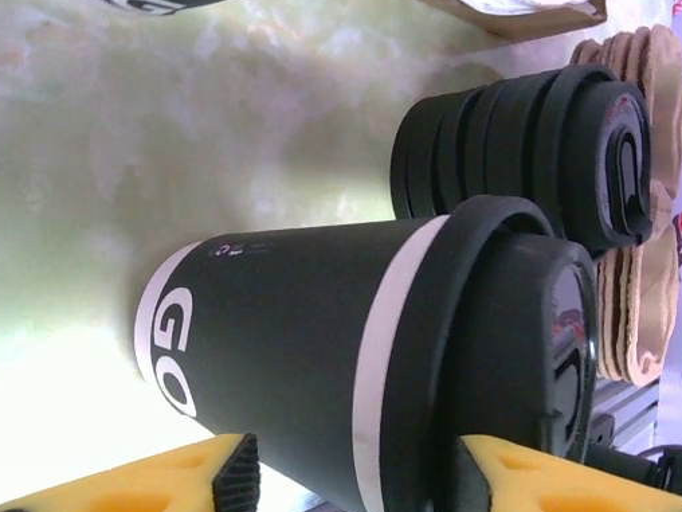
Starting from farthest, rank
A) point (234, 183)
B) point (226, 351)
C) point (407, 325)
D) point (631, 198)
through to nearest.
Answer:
1. point (631, 198)
2. point (234, 183)
3. point (226, 351)
4. point (407, 325)

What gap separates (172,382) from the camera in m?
0.15

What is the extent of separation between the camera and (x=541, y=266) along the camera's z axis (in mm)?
101

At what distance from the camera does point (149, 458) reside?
3.10 inches

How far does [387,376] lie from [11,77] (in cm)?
13.2

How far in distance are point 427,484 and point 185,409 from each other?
0.08 metres

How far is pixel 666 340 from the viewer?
360 millimetres

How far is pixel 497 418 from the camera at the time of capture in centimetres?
9.2

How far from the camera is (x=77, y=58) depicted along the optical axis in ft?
0.51

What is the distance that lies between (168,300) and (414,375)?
9.0 centimetres

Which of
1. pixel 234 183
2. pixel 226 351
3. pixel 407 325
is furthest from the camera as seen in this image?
pixel 234 183

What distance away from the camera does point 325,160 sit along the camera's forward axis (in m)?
0.23

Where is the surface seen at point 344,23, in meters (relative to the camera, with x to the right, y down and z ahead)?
(0.002, -0.103, 0.235)

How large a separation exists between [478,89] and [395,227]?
6.38 inches

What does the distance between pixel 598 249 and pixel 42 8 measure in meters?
0.22

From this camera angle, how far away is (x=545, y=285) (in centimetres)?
9.8

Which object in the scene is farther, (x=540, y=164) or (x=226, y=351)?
(x=540, y=164)

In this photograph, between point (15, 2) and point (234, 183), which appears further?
point (234, 183)

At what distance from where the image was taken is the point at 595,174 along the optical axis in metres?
0.20

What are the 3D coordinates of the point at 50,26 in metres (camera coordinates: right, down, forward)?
(-0.083, -0.066, 0.151)

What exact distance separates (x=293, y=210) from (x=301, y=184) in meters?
0.01

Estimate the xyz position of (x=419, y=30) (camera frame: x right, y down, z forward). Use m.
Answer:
(0.041, -0.117, 0.274)

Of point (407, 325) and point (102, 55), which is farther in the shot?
point (102, 55)
